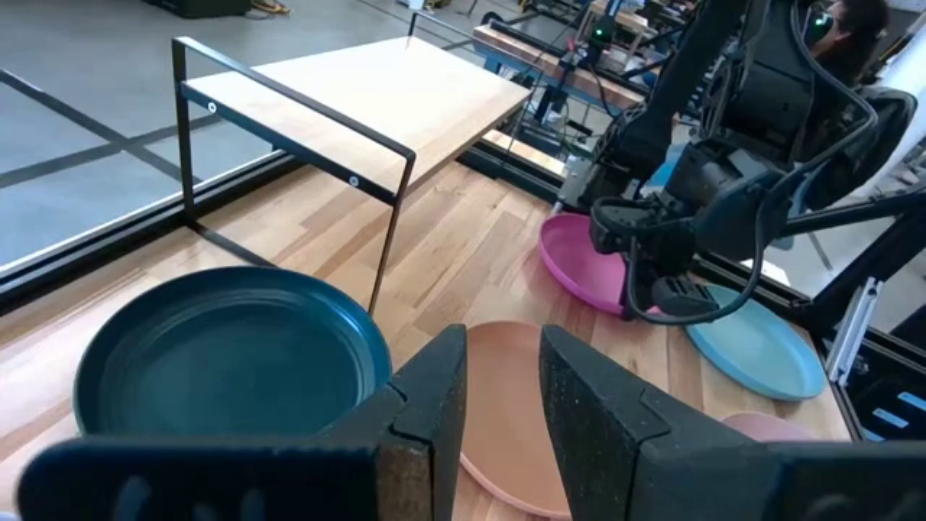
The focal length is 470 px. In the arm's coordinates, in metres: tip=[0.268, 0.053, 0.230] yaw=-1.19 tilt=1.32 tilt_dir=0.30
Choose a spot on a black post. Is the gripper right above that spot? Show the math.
Black post: pixel (178, 49)
Going straight down, the gripper lands: below the image
Error right in the image ≈ -0.215 m
Error up in the image ≈ 0.290 m
Image right, in the arm's axes = (cos(yaw), sin(yaw)) = (cos(-1.19), sin(-1.19)) = (0.372, -0.928)
Image up, in the arm's axes = (-sin(yaw), cos(yaw)) = (0.928, 0.372)
Move = error right · image right + error up · image up = -0.215 · (0.372, -0.928) + 0.290 · (0.928, 0.372) = (0.189, 0.307) m
Target = tip + move = (0.268, 0.053) + (0.189, 0.307) = (0.457, 0.360) m
Distance to move = √(0.189² + 0.307²) = 0.361 m
Lined up (within 0.02 m)? 0.361 ≥ 0.02, so no
